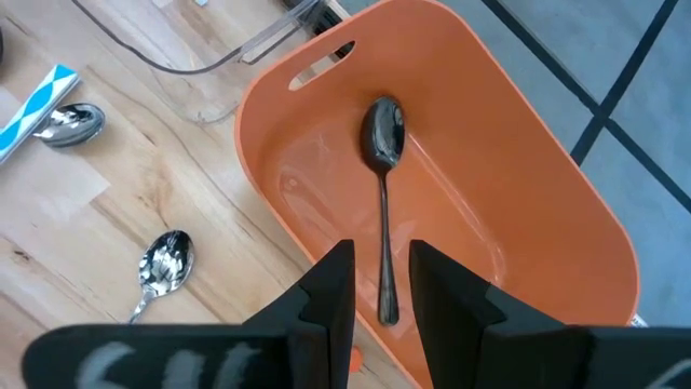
How far is the dark-handled spoon at (384,185) laterally from where the fingertips are? Use inches. Answer in a sentence.
=> The off-center distance of the dark-handled spoon at (384,185) from the gripper centerline is 0.8 inches right.
Which way, and how far, should the hand shift sideways to be centered on the orange bin at (518,172)? Use inches. Answer in a sentence.
=> The horizontal offset in the image from the tool tip to the orange bin at (518,172) is 5.0 inches right.
The dark-handled spoon at (384,185): still ahead of the fingertips after they advance 20 inches in the direction they face?
=> no
How much more forward travel do the fingers need to be level with the orange bin at (518,172)? Use inches. Answer in a sentence.
=> The remaining forward travel before the fingers are even with the orange bin at (518,172) is 6.9 inches.
